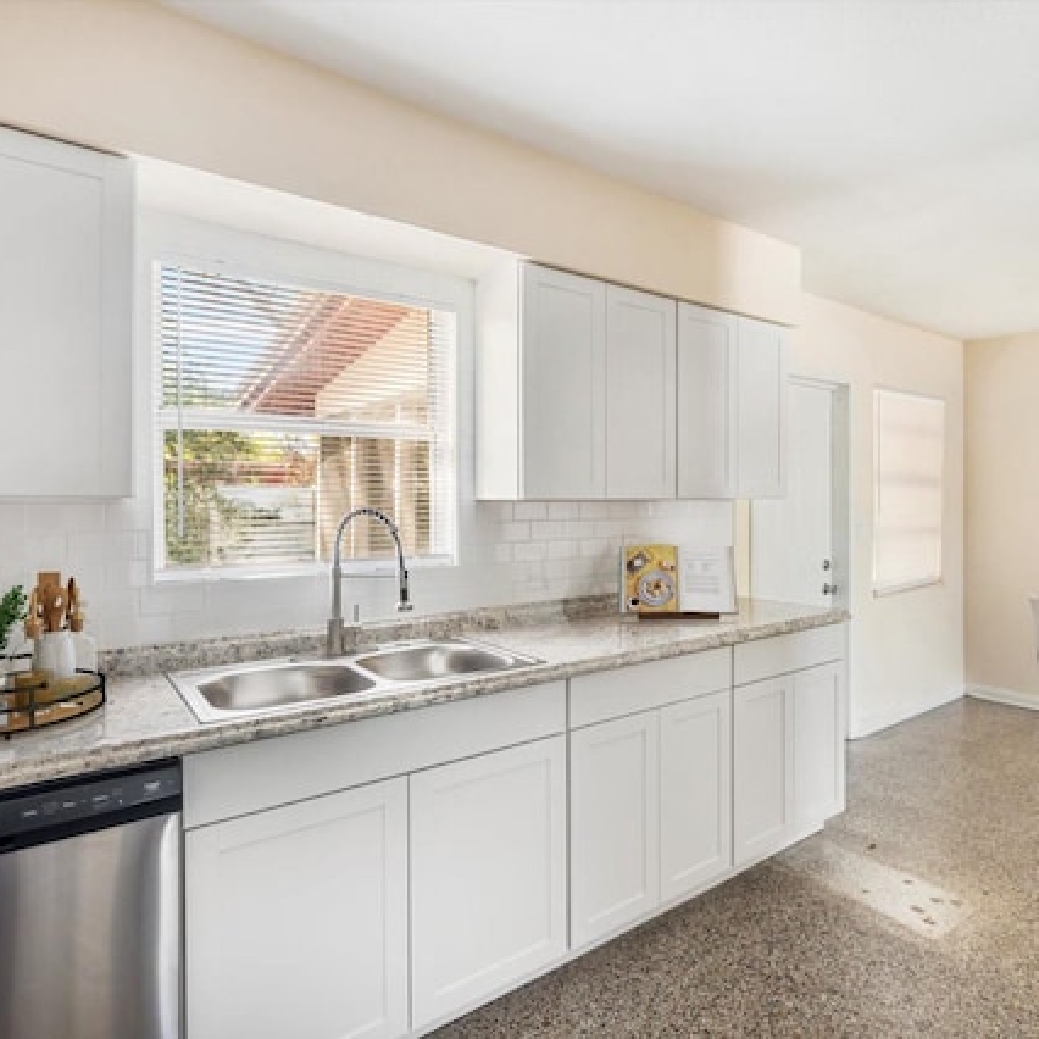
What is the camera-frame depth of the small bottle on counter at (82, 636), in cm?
179.7
